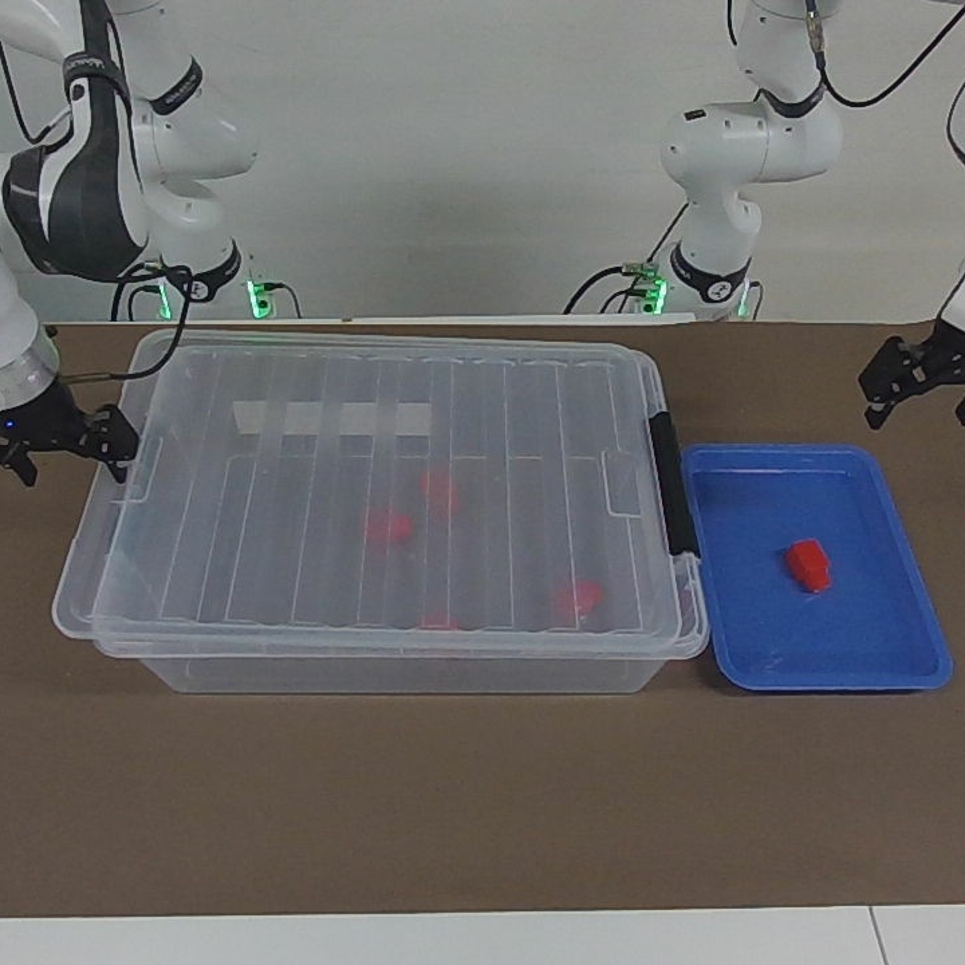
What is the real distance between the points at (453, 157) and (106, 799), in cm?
136.7
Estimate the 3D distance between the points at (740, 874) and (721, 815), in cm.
5.7
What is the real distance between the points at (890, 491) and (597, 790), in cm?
55.6
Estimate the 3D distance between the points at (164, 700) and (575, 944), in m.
0.490
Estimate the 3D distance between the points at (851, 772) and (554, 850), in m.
0.327
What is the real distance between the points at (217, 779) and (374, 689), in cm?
18.4
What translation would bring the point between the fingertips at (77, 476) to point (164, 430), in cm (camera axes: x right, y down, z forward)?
7.6, -5.0, 4.0
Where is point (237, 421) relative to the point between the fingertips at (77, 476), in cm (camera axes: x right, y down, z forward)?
15.4, -6.1, 5.0
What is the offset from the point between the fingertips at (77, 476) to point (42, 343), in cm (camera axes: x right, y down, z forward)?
5.1, -10.9, -17.2
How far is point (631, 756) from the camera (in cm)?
87.4
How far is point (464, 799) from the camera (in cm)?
84.5
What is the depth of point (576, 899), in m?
0.790
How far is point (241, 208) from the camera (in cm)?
178.9
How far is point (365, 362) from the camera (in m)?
0.961
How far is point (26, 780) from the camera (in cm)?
84.6
